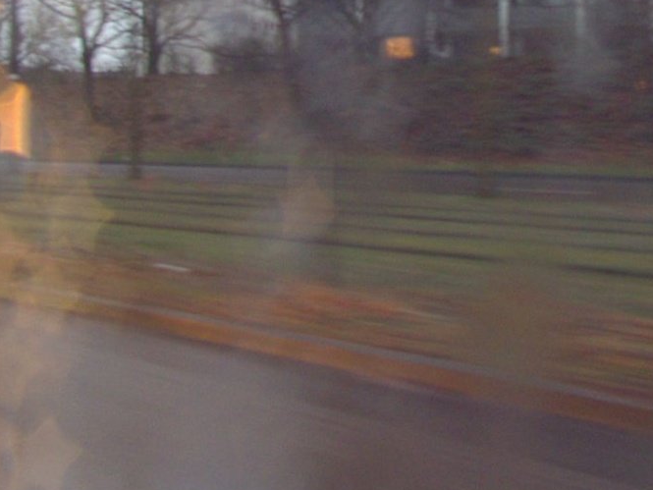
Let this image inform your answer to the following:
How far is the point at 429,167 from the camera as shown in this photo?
97.3 ft

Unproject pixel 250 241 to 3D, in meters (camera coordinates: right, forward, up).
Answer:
(-0.89, 11.83, 0.06)

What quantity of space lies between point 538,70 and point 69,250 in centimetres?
2548

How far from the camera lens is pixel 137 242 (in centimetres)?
1174

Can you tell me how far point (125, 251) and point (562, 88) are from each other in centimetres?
2361

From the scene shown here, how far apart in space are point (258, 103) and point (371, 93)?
5.60 meters

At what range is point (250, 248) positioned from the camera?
10736 mm

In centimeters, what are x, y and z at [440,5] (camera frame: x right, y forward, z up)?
(440, 3701, 898)

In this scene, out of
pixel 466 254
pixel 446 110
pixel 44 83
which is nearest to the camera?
pixel 466 254

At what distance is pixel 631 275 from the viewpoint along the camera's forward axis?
8576mm

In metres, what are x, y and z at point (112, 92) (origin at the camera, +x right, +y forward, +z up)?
(-10.40, 47.34, 7.24)

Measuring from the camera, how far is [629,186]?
77.5ft

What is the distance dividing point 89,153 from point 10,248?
104ft

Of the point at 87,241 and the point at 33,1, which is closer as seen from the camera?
the point at 87,241

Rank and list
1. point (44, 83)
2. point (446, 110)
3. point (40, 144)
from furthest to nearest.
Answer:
point (44, 83), point (40, 144), point (446, 110)

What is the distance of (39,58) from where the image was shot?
57.2m

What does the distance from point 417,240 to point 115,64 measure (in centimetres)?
3337

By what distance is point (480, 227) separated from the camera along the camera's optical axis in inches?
503

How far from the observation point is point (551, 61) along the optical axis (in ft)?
109

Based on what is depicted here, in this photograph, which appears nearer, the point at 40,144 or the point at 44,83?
the point at 40,144

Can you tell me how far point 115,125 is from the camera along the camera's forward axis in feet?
137

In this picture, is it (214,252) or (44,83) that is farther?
(44,83)

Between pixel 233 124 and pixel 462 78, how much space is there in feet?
30.8
